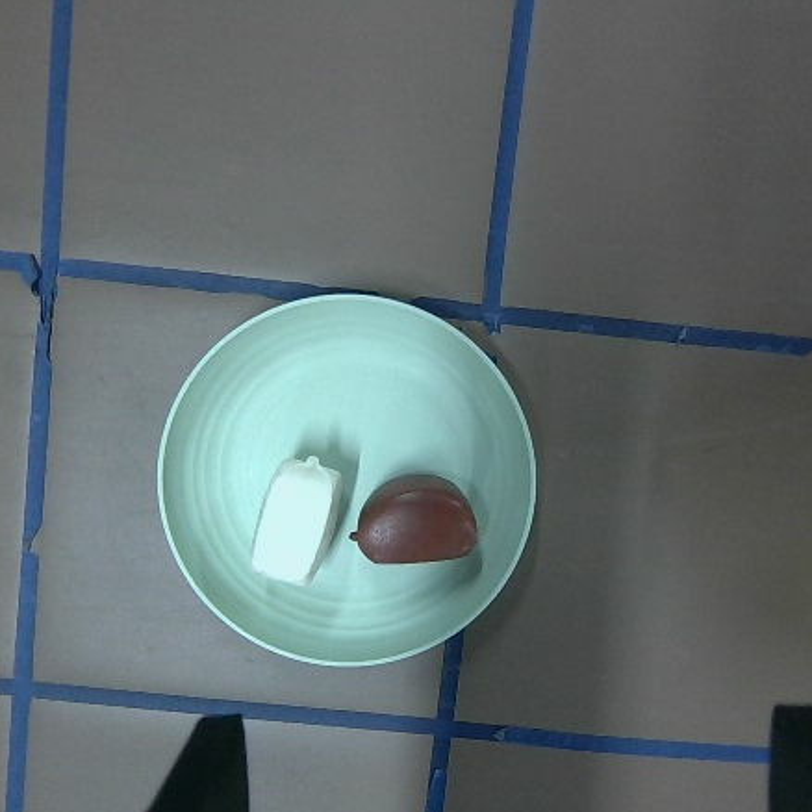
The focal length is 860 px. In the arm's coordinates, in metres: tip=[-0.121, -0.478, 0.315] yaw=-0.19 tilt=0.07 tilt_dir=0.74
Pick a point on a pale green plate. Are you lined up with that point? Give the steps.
Pale green plate: pixel (362, 382)
Going straight down, the gripper lands at: (442, 505)
Offset right in the picture ≈ -0.042 m
Offset up in the picture ≈ 0.064 m
Picture right, in the arm's axes = (cos(yaw), sin(yaw)) = (cos(-0.19), sin(-0.19)) = (0.982, -0.189)
Picture up, in the arm's axes = (-sin(yaw), cos(yaw)) = (0.189, 0.982)
Move = offset right × picture right + offset up × picture up = -0.042 × (0.982, -0.189) + 0.064 × (0.189, 0.982) = (-0.029, 0.071) m
Target = tip + move = (-0.121, -0.478) + (-0.029, 0.071) = (-0.150, -0.407) m
Length of the move = √((-0.029)² + 0.071²) = 0.077 m
Lined up (within 0.02 m)? 0.077 ≥ 0.02, so no
